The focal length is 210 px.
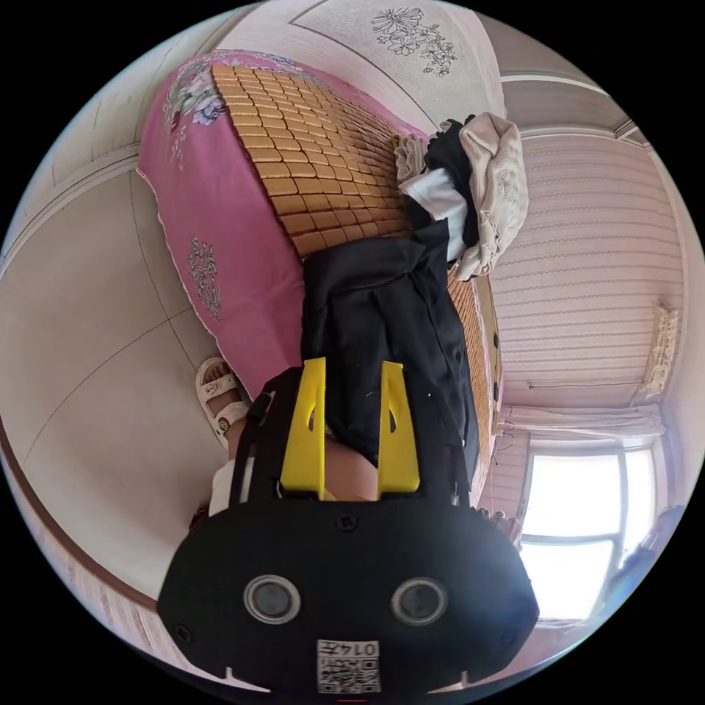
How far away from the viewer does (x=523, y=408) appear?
197.1 cm

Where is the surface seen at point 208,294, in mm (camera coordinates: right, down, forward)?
(-213, -94, 247)

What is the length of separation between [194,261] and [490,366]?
5.001ft

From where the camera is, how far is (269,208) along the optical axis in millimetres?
158

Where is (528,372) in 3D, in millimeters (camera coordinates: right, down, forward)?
(1995, 153, 1862)

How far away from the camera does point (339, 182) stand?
0.735 feet

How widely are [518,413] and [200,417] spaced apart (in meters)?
2.829

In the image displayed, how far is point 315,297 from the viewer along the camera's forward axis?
180mm

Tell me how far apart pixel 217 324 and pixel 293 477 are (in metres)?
0.303

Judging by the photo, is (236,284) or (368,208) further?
(368,208)

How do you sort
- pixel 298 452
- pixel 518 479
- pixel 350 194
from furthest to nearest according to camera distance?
pixel 518 479 > pixel 350 194 > pixel 298 452

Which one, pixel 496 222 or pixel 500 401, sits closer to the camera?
pixel 496 222

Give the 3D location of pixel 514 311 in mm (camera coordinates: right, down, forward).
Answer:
(1593, -480, 1655)

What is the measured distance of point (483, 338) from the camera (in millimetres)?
1000

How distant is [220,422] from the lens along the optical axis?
46.2 centimetres

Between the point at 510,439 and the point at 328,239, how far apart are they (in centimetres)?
269.6

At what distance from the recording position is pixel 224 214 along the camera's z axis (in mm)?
151

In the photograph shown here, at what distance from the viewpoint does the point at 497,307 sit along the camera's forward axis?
175.1 cm

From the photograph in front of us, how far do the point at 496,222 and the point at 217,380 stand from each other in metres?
0.722

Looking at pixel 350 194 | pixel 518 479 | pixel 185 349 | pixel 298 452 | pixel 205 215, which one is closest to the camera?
pixel 298 452

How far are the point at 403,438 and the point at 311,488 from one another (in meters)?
0.039

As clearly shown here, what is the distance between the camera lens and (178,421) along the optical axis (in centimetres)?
45.1

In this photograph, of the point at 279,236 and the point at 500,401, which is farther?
the point at 500,401
